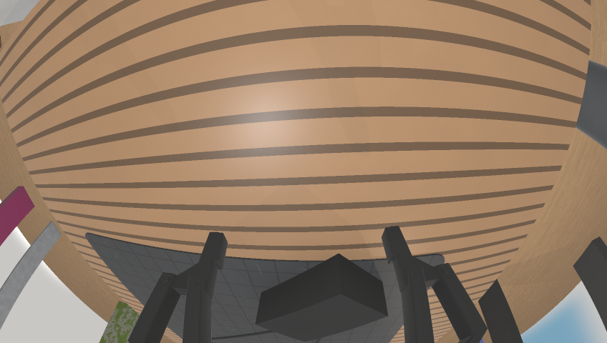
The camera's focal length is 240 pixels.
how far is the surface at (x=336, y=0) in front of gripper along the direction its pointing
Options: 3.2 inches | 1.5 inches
1.5 inches
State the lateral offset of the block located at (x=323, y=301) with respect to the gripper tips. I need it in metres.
right: 0.011 metres
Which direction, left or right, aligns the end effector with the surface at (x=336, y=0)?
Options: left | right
right
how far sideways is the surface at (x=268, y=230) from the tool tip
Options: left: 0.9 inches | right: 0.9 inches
left: 0.9 inches
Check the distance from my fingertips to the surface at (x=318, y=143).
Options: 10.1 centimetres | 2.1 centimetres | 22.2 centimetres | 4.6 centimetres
4.6 centimetres
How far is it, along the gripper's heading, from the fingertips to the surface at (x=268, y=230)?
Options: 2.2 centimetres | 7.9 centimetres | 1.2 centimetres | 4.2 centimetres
2.2 centimetres
